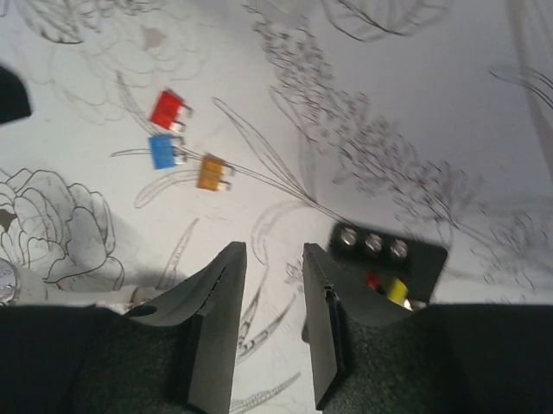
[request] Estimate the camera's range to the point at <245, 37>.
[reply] about 0.179 m
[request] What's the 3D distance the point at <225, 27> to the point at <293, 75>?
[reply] about 0.043 m
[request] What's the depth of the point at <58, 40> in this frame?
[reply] about 0.187 m
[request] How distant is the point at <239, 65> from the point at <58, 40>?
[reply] about 0.103 m
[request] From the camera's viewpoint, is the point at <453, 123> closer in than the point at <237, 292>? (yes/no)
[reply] no
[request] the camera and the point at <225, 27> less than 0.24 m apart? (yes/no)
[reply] yes
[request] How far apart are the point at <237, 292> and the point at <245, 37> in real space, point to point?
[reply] about 0.134 m
